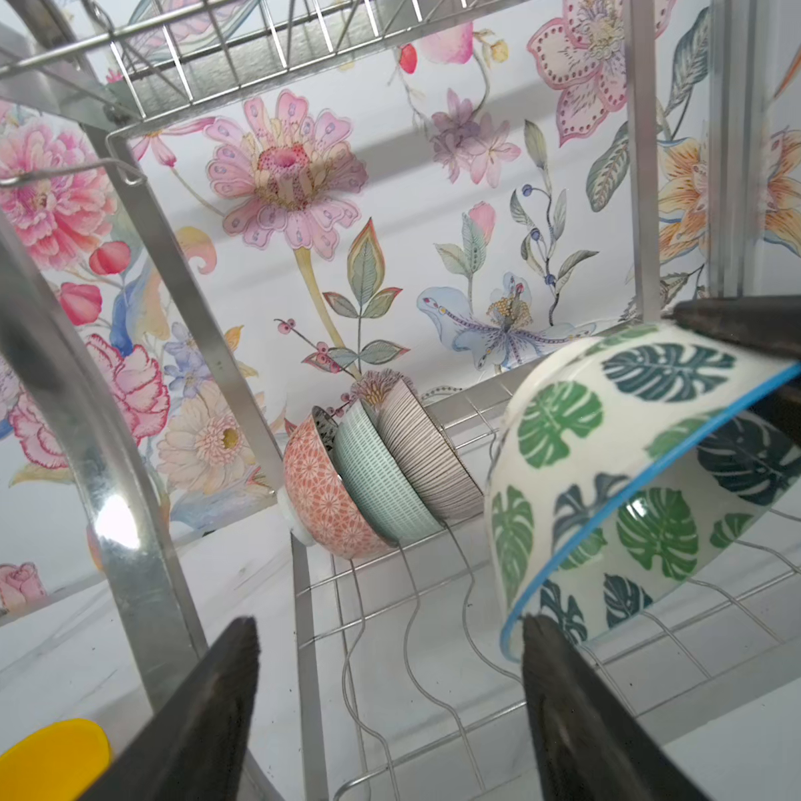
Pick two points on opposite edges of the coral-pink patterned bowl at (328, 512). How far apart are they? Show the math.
Actual size ≈ 9.3 cm
Opposite edges: (296, 429), (356, 558)
Size in pixels = √((356 − 296)² + (558 − 429)²) = 142 px
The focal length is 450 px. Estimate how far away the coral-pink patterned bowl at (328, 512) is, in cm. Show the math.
Distance = focal length × actual size / size in pixels = 450 × 9.3 / 142 = 29.5 cm
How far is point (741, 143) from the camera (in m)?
0.502
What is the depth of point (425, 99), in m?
0.449
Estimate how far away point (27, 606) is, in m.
0.520
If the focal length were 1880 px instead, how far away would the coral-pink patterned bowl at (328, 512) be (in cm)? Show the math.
Distance = focal length × actual size / size in pixels = 1880 × 9.3 / 142 = 123.1 cm
